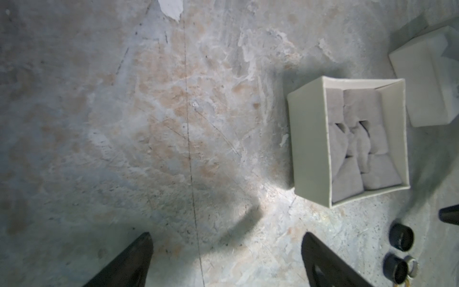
**Question:** What would it take, sideways and vertically, for the arm to point at the small white cardboard box at pixel (306,100)?
**Answer:** 5.0 cm to the right; 6.7 cm up

**Question:** How far must I push the gripper forward so the fingertips line up with the small white cardboard box at pixel (306,100)?
**Answer:** 4.0 cm

